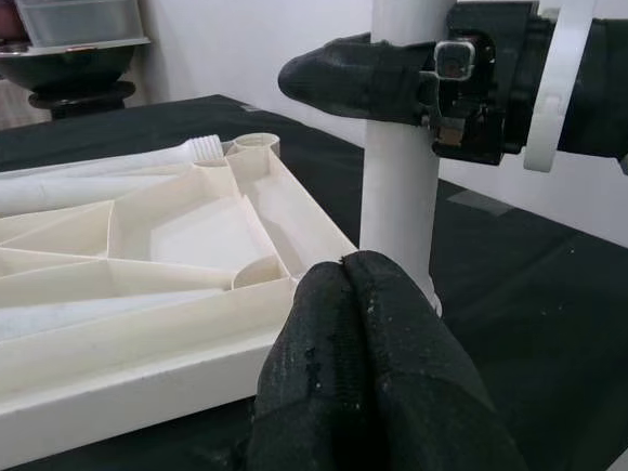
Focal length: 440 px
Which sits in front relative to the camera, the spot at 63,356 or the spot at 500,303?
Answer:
The closer one is the spot at 63,356.
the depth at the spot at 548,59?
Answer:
The spot at 548,59 sits about 14.4 cm away.
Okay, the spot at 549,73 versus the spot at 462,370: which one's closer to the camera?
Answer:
The spot at 462,370 sits closer.
